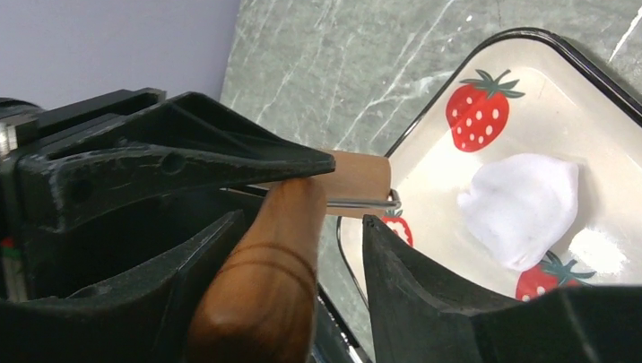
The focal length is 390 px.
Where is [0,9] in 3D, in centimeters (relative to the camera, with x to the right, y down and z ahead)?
(-40.6, -21.8, 47.7)

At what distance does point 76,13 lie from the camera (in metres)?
0.522

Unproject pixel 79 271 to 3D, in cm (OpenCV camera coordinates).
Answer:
(-8.8, 3.3, 14.0)

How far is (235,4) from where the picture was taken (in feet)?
2.037

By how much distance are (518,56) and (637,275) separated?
0.147 meters

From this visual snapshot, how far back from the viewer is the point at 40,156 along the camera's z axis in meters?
0.109

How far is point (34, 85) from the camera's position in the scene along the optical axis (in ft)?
1.797

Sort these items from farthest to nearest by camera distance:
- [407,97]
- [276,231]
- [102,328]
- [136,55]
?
[136,55] → [407,97] → [276,231] → [102,328]

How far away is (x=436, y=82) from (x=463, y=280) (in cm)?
26.1

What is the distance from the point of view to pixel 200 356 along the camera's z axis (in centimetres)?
8.3

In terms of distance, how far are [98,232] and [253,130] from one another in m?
0.082

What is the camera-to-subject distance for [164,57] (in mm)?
620

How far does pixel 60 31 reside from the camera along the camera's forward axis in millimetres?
525

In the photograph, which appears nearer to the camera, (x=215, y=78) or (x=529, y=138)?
(x=529, y=138)

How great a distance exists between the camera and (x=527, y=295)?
0.264m

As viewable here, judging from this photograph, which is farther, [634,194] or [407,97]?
[407,97]

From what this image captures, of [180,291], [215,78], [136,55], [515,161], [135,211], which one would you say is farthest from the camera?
[215,78]

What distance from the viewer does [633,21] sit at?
0.689ft

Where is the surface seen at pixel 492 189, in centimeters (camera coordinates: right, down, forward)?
(11.6, 0.5, 26.4)

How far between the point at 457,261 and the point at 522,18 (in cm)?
17.9

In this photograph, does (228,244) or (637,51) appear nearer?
(228,244)

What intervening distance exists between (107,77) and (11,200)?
56.6cm

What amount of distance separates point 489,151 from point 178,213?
0.215 m
